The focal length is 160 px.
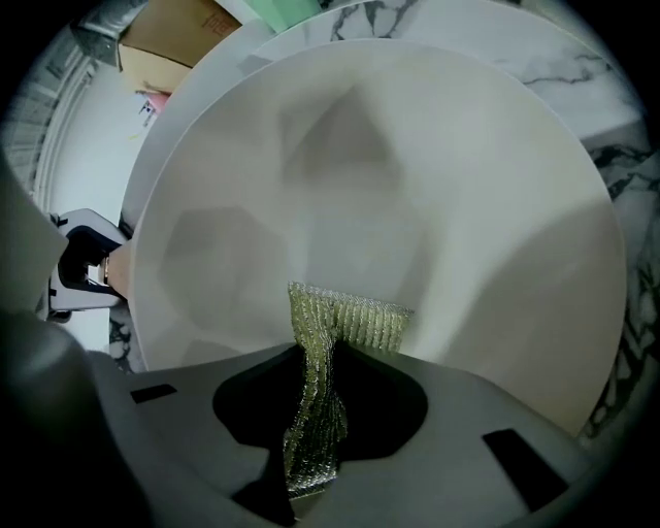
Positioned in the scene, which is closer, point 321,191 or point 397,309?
point 397,309

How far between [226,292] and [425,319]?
170mm

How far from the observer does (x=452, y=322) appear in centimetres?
9.3

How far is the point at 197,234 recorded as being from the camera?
0.362 ft

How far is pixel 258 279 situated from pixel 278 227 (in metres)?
0.05

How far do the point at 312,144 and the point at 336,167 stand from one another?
0.03 meters

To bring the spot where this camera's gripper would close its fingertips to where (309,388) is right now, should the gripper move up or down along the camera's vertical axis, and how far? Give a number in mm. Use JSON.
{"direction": "down", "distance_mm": 32}

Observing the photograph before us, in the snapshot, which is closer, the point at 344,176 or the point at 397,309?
the point at 397,309

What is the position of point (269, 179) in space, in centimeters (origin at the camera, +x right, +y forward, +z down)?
(-5.4, 13.0, -7.9)

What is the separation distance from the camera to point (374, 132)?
0.11 metres

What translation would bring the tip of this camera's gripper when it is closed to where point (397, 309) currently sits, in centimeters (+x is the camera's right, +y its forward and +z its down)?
(5.9, 0.3, -1.9)

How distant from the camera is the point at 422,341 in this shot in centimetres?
10.0

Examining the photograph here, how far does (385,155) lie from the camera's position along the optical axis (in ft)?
0.38

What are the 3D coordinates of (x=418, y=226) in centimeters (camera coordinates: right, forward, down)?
(7.0, 11.0, -3.0)

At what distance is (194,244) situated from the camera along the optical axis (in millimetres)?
112

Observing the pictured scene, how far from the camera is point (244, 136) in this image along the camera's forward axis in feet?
0.33

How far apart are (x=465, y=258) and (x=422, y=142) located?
0.10 m

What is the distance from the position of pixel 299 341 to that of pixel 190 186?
0.14m

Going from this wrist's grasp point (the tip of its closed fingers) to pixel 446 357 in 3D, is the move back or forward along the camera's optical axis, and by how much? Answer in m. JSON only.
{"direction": "back", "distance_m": 0.019}

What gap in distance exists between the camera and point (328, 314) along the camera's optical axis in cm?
10.4

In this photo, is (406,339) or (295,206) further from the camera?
(295,206)

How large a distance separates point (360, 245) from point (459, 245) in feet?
0.26

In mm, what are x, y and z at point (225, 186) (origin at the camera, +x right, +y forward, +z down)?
(-87, 110, -67)

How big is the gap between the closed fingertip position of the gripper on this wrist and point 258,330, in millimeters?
64

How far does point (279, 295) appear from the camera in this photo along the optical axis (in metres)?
0.14
